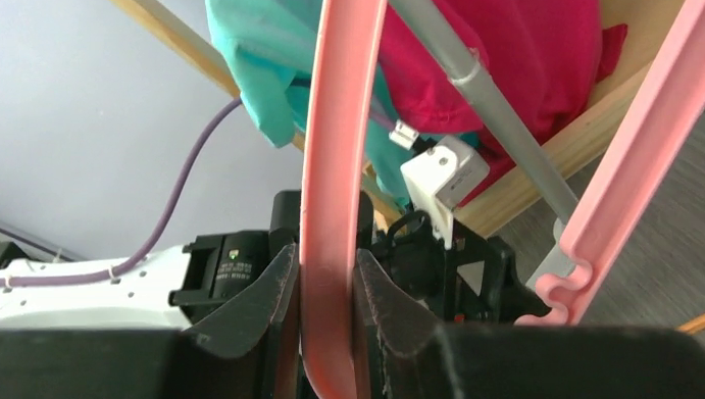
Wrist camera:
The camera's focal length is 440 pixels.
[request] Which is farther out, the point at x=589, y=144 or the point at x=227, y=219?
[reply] The point at x=227, y=219
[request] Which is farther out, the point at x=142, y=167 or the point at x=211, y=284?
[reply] The point at x=142, y=167
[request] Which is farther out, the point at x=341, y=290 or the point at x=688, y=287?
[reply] The point at x=688, y=287
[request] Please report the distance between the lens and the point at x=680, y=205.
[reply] Approximately 422 mm
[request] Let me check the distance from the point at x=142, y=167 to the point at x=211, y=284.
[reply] Approximately 413 mm
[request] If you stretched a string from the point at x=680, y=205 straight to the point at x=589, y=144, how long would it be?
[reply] Approximately 108 mm
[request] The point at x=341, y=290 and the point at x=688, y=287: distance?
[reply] Approximately 393 mm
